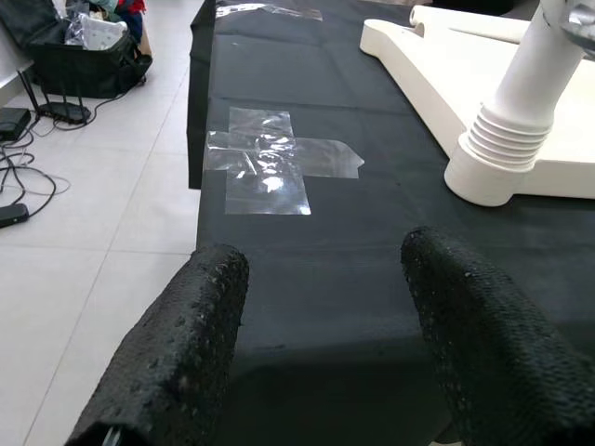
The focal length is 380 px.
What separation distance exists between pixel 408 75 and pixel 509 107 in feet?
0.628

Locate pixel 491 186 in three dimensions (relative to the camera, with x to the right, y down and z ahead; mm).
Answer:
(131, -26, 263)

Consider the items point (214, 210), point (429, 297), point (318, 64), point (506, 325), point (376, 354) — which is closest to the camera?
point (506, 325)

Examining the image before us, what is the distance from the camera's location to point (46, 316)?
0.859 m

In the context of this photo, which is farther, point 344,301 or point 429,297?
point 344,301

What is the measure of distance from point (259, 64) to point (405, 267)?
1.242ft

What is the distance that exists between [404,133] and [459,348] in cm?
30.1

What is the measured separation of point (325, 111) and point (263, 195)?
14.7cm

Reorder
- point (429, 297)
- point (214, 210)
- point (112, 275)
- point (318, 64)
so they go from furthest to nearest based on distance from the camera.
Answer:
point (112, 275) > point (318, 64) > point (214, 210) > point (429, 297)

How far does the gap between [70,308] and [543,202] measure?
0.967 metres

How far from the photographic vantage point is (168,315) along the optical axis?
0.210 ft

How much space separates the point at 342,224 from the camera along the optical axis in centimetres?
23.6

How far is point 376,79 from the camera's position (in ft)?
1.450

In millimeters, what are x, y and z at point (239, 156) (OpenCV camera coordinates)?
(-47, -50, 281)

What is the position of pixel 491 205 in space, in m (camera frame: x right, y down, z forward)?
(0.137, -0.013, 0.275)

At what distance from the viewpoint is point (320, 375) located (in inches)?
7.01

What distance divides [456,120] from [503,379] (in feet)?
0.963

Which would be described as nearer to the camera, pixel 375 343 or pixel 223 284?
pixel 223 284

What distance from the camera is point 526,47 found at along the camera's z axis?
217 millimetres

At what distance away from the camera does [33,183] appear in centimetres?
116.8

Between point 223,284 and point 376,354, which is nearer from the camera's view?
point 223,284

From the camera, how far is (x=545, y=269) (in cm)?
23.6

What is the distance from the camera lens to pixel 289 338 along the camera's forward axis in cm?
17.4
